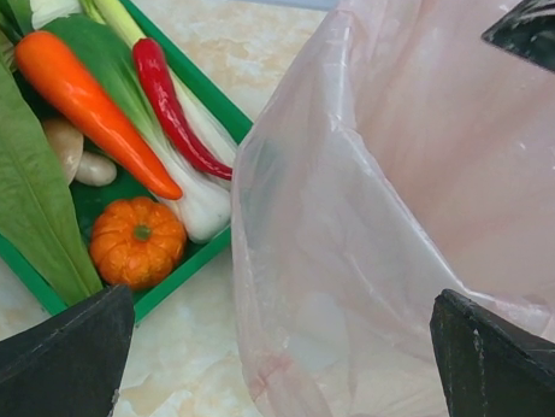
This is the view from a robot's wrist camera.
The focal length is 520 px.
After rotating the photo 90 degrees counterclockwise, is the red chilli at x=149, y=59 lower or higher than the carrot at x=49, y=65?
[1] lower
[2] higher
[2] higher

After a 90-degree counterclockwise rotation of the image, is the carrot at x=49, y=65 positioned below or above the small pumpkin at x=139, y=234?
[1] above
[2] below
[2] below

